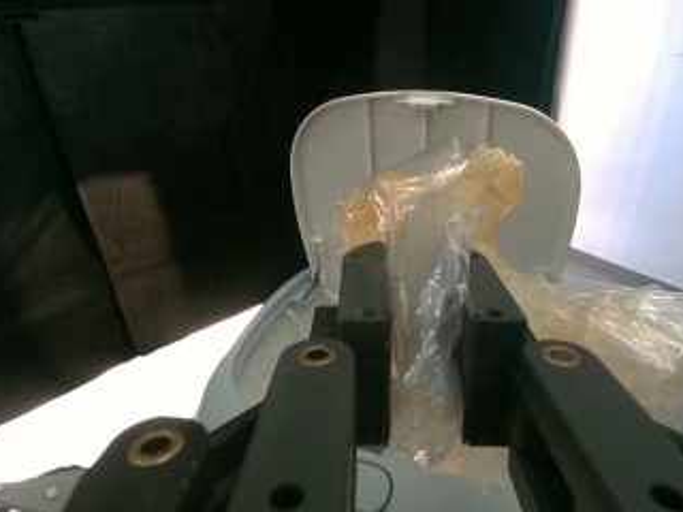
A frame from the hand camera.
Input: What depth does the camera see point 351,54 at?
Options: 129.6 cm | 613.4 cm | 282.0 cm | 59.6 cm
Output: 129.6 cm
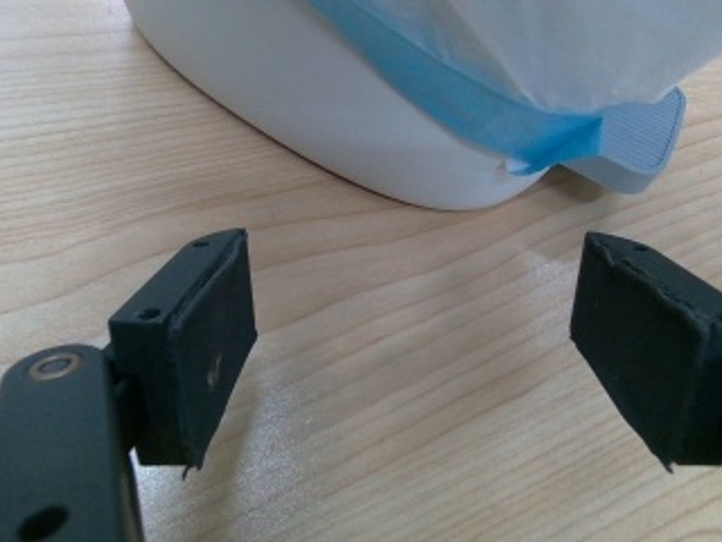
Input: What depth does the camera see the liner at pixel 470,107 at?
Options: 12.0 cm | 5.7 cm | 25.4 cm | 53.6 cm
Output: 12.0 cm
